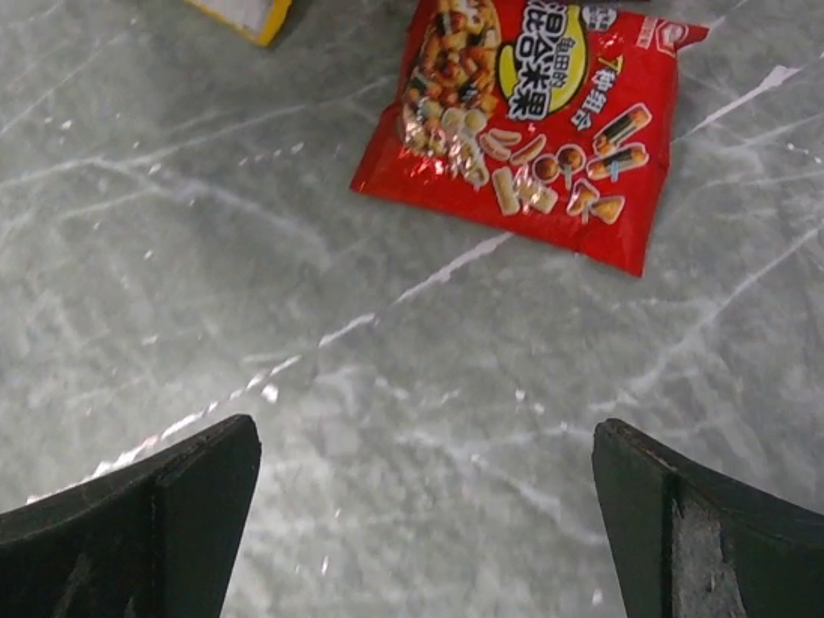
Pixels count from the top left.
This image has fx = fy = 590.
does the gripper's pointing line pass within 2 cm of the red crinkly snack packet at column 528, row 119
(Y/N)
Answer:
N.
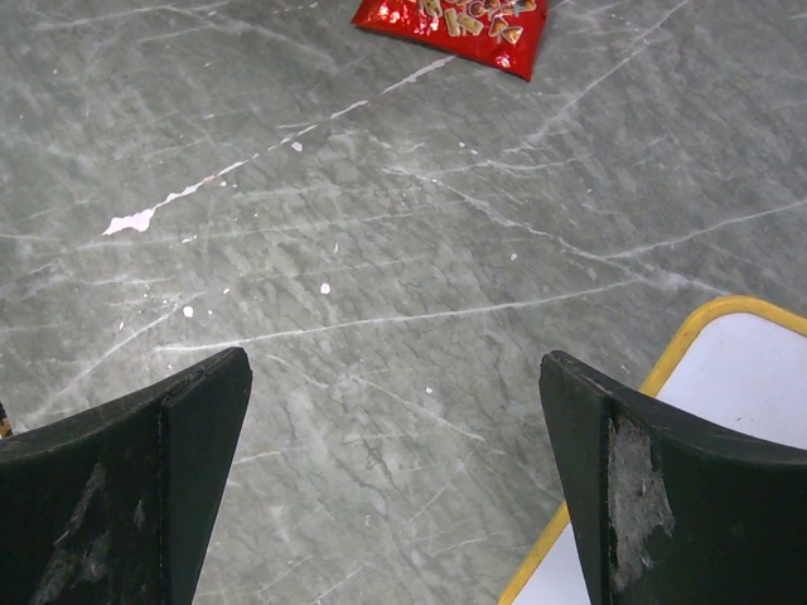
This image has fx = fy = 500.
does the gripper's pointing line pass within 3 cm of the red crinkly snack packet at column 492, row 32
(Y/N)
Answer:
N.
